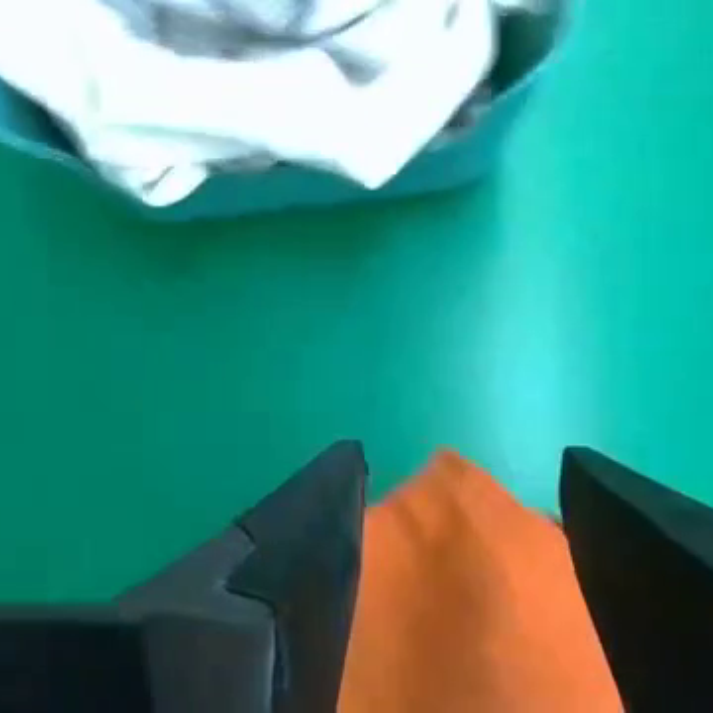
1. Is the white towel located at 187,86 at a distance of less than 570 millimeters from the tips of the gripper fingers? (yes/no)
Yes
